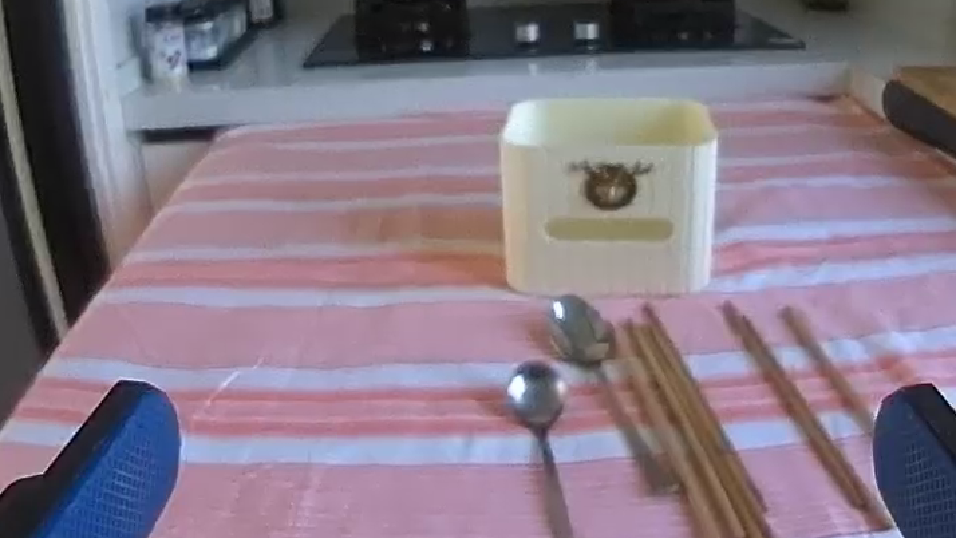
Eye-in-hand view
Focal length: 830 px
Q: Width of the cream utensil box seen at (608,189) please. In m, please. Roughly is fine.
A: 0.16 metres.
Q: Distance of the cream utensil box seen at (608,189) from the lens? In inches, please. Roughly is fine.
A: 24 inches.
